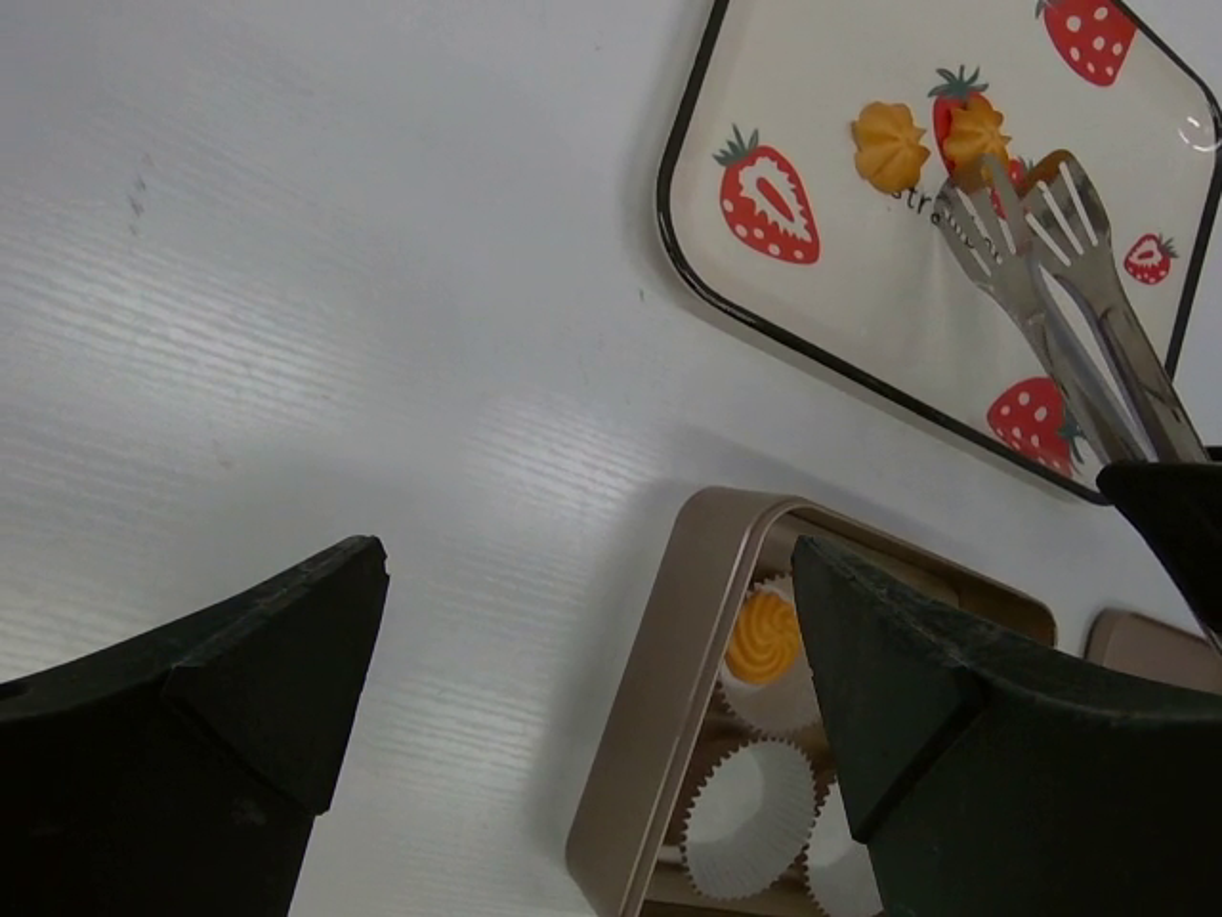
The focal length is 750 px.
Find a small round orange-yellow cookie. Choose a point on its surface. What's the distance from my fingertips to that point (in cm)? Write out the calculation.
Where the fingertips would meet: pixel (586, 550), depth ≈ 14.9 cm
Small round orange-yellow cookie: pixel (766, 640), depth ≈ 33.3 cm
Forward = object depth − fingertip depth = 33.3 − 14.9 = 18.4 cm
Right of the fingertips ≈ 7.3 cm
Down from the fingertips ≈ 6.0 cm
Distance = √(forward² + right² + down²) = √(18.4² + 7.3² + 6.0²) = 20.7 cm
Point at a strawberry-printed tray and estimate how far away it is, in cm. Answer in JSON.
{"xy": [833, 266], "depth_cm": 34.9}
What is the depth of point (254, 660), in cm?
9.6
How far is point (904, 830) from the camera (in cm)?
9.7
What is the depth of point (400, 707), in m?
0.279
